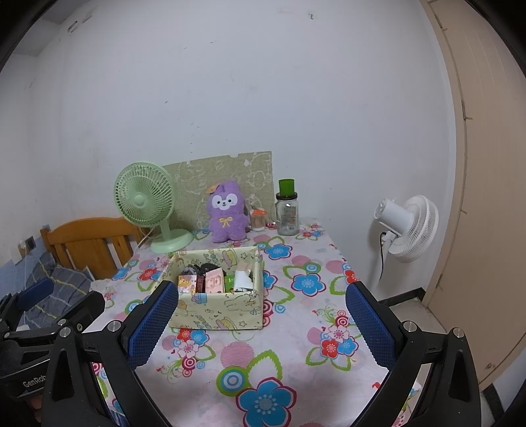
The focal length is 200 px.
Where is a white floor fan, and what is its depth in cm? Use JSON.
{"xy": [408, 230], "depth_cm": 63.5}
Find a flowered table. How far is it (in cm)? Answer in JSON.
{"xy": [296, 332], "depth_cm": 32.5}
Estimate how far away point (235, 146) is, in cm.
70.7
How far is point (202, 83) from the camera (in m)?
0.601
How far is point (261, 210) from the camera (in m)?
0.712
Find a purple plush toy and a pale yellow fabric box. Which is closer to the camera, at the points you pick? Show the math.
Purple plush toy: pixel (227, 211), depth ≈ 67.9 cm
Pale yellow fabric box: pixel (219, 310), depth ≈ 31.4 cm
Comparison: 31.4 < 67.9
Closer: pale yellow fabric box
